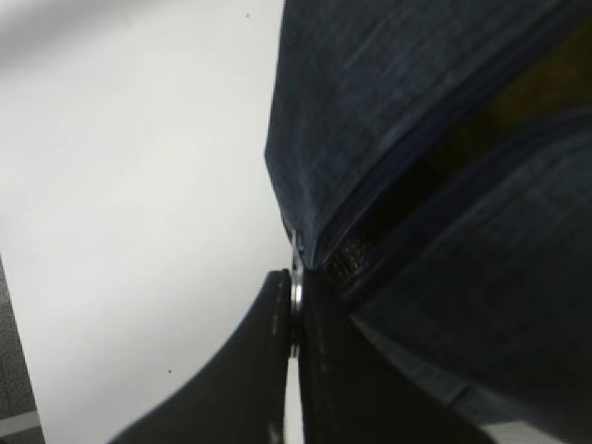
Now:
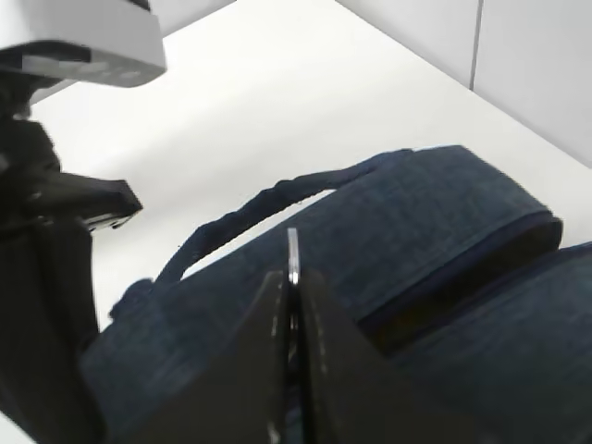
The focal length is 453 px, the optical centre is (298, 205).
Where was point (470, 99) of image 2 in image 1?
out of view
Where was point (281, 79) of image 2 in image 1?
out of view
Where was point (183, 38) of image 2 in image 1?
out of view
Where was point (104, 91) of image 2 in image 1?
out of view
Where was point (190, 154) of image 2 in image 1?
out of view
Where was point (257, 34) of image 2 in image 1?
out of view
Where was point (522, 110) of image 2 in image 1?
out of view
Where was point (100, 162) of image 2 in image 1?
out of view
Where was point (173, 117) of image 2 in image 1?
out of view
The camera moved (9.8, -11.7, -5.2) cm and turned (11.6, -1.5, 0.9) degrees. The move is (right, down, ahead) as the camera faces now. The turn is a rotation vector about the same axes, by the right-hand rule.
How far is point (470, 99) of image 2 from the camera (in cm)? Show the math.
Same point in image 1: out of view, so can't triangulate
Estimated depth ≈ 50.5 cm
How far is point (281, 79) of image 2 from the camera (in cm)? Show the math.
Same point in image 1: out of view, so can't triangulate
Estimated depth ≈ 61.1 cm
